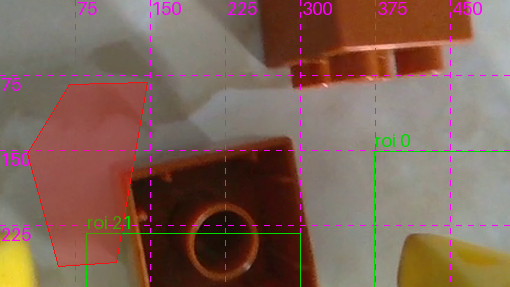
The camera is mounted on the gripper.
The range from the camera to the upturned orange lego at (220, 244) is 9.1 cm.
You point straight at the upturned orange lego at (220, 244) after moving 0.1 cm to the right and 0.4 cm up.
